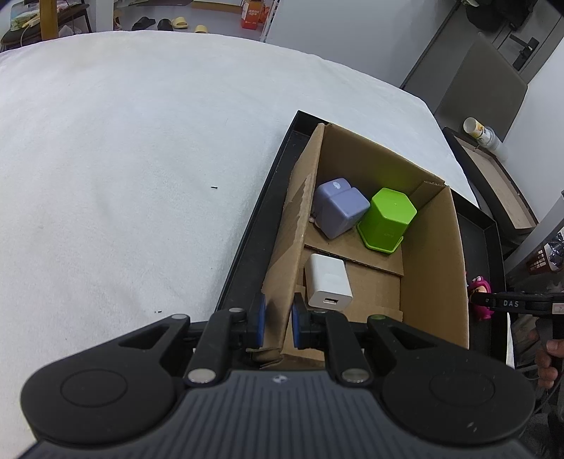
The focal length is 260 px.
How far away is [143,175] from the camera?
9.48 inches

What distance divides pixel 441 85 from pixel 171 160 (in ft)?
3.046

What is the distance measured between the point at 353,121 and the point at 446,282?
0.318 m

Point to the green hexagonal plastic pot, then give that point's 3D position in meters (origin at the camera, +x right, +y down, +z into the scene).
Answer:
[386, 221], at (0.093, -0.014, 0.216)

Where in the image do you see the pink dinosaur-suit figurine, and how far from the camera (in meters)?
(483, 312), 0.262 meters

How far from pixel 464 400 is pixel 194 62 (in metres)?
0.523

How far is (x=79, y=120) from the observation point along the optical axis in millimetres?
252

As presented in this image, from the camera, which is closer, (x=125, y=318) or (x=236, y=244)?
(x=125, y=318)

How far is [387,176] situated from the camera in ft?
0.757

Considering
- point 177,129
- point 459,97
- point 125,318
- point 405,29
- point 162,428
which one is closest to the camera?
point 162,428

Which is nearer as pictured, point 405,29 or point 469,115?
point 469,115

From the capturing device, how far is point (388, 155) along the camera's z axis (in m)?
0.217

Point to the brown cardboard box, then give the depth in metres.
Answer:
(433, 268), 0.211 metres

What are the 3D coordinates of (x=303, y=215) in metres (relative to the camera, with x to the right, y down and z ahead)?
(0.014, -0.013, 0.151)

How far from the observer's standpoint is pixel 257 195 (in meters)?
0.267

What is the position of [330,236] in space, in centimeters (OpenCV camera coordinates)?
(4.7, -0.1, 24.3)

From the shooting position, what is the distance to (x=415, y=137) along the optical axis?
1.481 ft

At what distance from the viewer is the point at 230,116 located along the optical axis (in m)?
0.319

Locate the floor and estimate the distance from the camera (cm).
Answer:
(221, 20), 159.4 cm

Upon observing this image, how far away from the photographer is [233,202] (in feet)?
0.838

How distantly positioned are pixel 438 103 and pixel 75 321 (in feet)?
3.154
